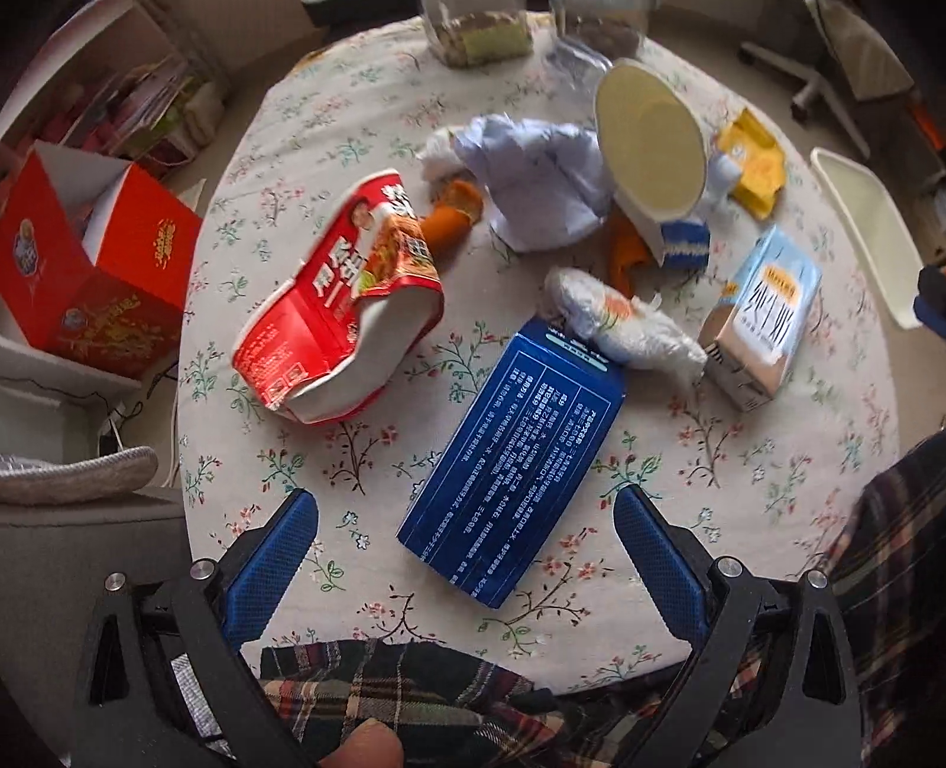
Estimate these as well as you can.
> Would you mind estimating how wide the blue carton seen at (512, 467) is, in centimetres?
5.6 centimetres
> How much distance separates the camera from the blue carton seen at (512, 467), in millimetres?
147 millimetres
